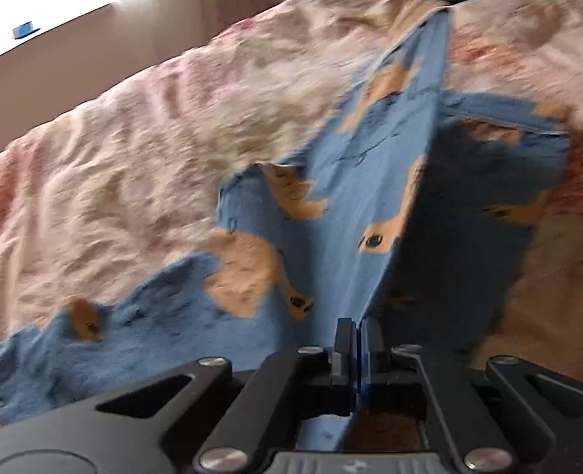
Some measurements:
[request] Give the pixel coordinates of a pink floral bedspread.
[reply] [97, 176]
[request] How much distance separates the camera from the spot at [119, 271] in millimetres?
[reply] 289 millimeters
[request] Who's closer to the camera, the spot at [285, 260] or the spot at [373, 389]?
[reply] The spot at [373, 389]
